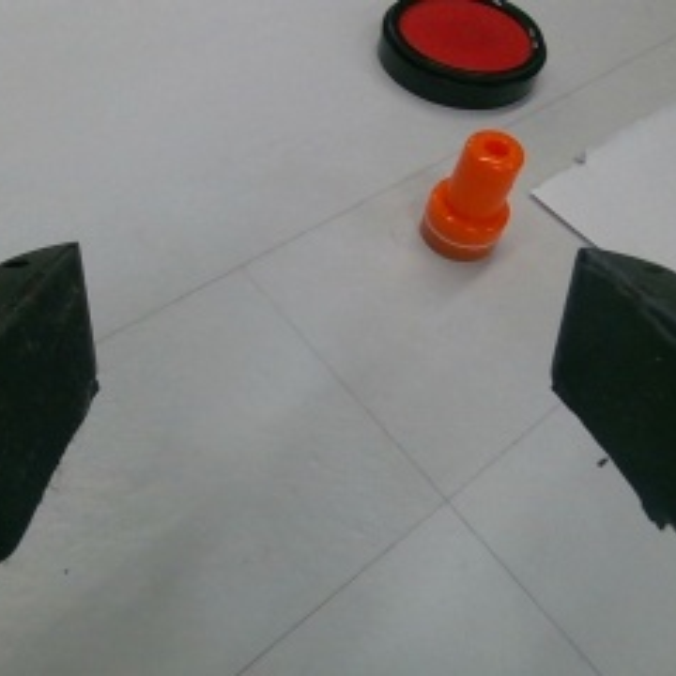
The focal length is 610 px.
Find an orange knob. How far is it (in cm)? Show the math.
Pixel: (466, 221)
Endpoints: (445, 255), (505, 134)
Size in the image = √((505 − 445)² + (255 − 134)²) = 135 px
Physical size ≈ 4.0 cm
Depth = focal length × physical size ÷ size in the image = 610 × 4.0 ÷ 135 = 18.1 cm
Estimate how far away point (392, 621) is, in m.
0.138
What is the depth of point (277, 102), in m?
0.235
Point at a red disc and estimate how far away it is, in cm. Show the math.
Pixel: (460, 32)
Endpoints: (404, 36), (528, 36)
Size in the image = 528 − 404 = 124 px
Physical size ≈ 5.3 cm
Depth = focal length × physical size ÷ size in the image = 610 × 5.3 ÷ 124 = 26.1 cm
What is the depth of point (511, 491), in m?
0.158
